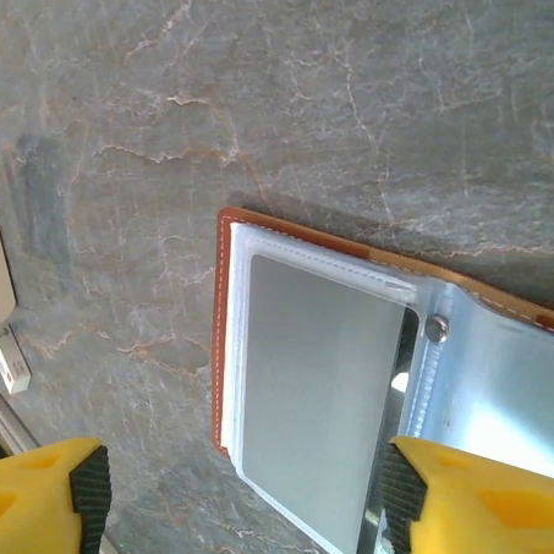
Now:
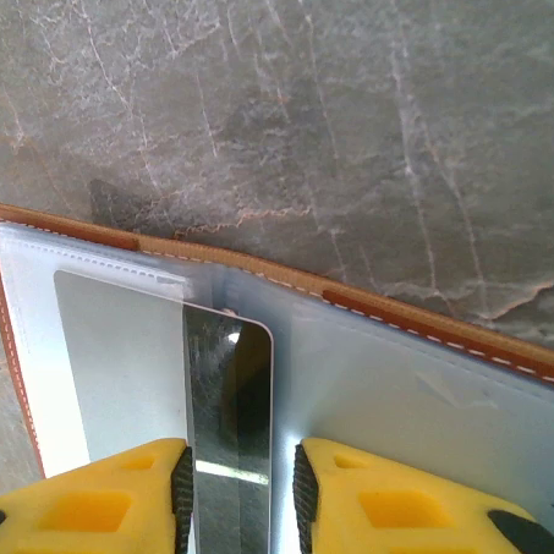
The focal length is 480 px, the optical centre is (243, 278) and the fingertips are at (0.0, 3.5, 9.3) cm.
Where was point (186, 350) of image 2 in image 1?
[397, 347]
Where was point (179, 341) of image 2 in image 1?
[393, 338]
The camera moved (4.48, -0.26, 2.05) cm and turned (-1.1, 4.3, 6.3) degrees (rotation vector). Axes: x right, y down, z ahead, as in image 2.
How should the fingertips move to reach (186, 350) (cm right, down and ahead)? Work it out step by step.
Same point in image 1: (397, 347)
Lens distortion: small
Corrected for the turn = (397, 347) rotated by (1.1, -4.3, -6.3) degrees = (364, 321)
Disparity in x = 364 − 186 = 178 px
Pixels from centre = 364 − 243 = 121 px
Depth = (focal length × move right − pixels from centre × move ahead) ÷ disparity = (480 × 4.48 − 121 × 2.05) ÷ 178 = (2150.4 − 248.05) ÷ 178 = 1902.35 ÷ 178 = 10.7 cm
Right of the camera = (x − centre x) × depth ÷ focal length = (186 − 243) × 10.7 ÷ 480 = -1.3 cm
Down from the camera = (y − centre y) × depth ÷ focal length = (350 − 278) × 10.7 ÷ 480 = 1.6 cm
From the fingertips = (right, down, depth) − fingertips = (-1.3, 1.6, 10.7) − (0.0, 3.5, 9.3) = (-1.3, -1.9, 1.4) cm
Between the fingers? no
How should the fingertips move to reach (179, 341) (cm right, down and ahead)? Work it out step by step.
Same point in image 1: (393, 338)
Lens distortion: small
Corrected for the turn = (393, 338) rotated by (1.1, -4.3, -6.3) degrees = (359, 313)
Disparity in x = 359 − 179 = 180 px
Pixels from centre = 359 − 243 = 116 px
Depth = (focal length × move right − pixels from centre × move ahead) ÷ disparity = (480 × 4.48 − 116 × 2.05) ÷ 180 = (2150.4 − 237.8) ÷ 180 = 1912.6 ÷ 180 = 10.6 cm
Right of the camera = (x − centre x) × depth ÷ focal length = (179 − 243) × 10.6 ÷ 480 = -1.4 cm
Down from the camera = (y − centre y) × depth ÷ focal length = (341 − 278) × 10.6 ÷ 480 = 1.4 cm
From the fingertips = (right, down, depth) − fingertips = (-1.4, 1.4, 10.6) − (0.0, 3.5, 9.3) = (-1.4, -2.1, 1.3) cm
Between the fingers? no
